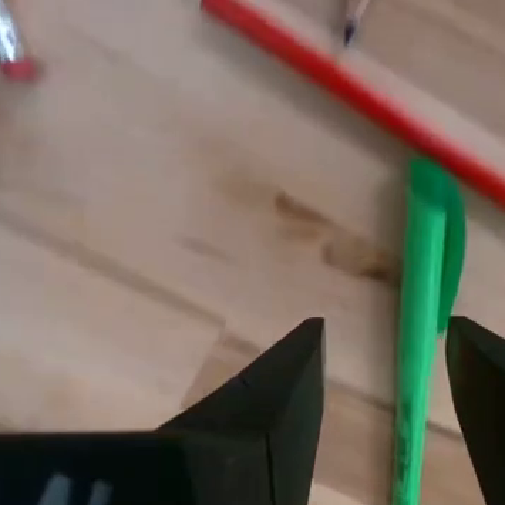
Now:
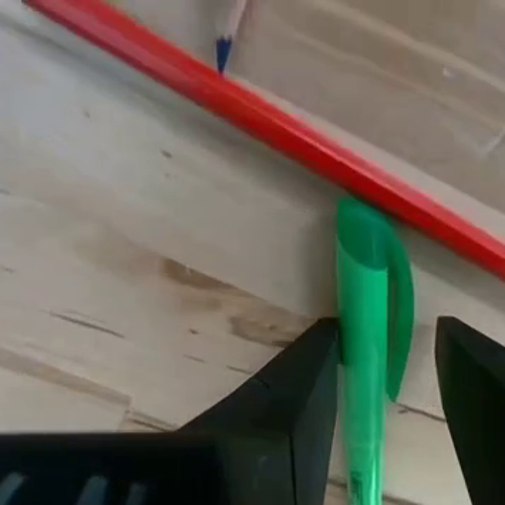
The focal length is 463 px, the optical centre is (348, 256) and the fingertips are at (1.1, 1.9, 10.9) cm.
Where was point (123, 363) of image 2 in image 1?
[225, 286]
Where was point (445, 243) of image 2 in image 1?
[496, 196]
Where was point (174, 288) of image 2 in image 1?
[280, 220]
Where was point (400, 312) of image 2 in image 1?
[452, 253]
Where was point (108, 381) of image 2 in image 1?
[209, 303]
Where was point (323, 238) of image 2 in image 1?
[399, 187]
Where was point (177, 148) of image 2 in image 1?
[292, 111]
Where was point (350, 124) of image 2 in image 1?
[433, 90]
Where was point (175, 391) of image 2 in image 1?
[267, 314]
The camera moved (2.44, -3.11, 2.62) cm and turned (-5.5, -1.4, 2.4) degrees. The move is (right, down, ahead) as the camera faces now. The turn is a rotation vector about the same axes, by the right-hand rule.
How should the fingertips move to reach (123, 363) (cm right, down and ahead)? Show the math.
In image 1: (225, 286)
Lens distortion: small
With the camera's turn undone = (225, 286) rotated by (5.5, 1.4, -2.4) degrees = (238, 246)
Parallax in y = 246 − 363 = -117 px
Pixels from centre = 246 − 256 = -10 px
Depth = (focal length × move down − pixels from centre × move ahead) ÷ parallax = (463 × (-3.11) − (-10) × 2.62) ÷ (-117) = (-1439.93 − (-26.2)) ÷ (-117) = -1413.73 ÷ (-117) = 12.1 cm
Right of the camera = (x − centre x) × depth ÷ focal length = (123 − 348) × 12.1 ÷ 463 = -5.9 cm
Down from the camera = (y − centre y) × depth ÷ focal length = (363 − 256) × 12.1 ÷ 463 = 2.8 cm
From the fingertips = (right, down, depth) − fingertips = (-5.9, 2.8, 12.1) − (1.1, 1.9, 10.9) = (-7.0, 0.9, 1.2) cm
Would the fingertips close on that exact spot? no
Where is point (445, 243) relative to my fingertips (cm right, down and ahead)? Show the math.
In image 1: (496, 196)
Lens distortion: small
With the camera's turn undone = (496, 196) rotated by (5.5, 1.4, -2.4) degrees = (508, 143)
Parallax in y = 143 − 243 = -100 px
Pixels from centre = 143 − 256 = -113 px
Depth = (focal length × move down − pixels from centre × move ahead) ÷ parallax = (463 × (-3.11) − (-113) × 2.62) ÷ (-100) = (-1439.93 − (-296.06)) ÷ (-100) = -1143.87 ÷ (-100) = 11.4 cm
Right of the camera = (x − centre x) × depth ÷ focal length = (445 − 348) × 11.4 ÷ 463 = 2.4 cm
Down from the camera = (y − centre y) × depth ÷ focal length = (243 − 256) × 11.4 ÷ 463 = -0.3 cm
From the fingertips = (right, down, depth) − fingertips = (2.4, -0.3, 11.4) − (1.1, 1.9, 10.9) = (1.3, -2.2, 0.5) cm
Would the fingertips close on that exact spot? no
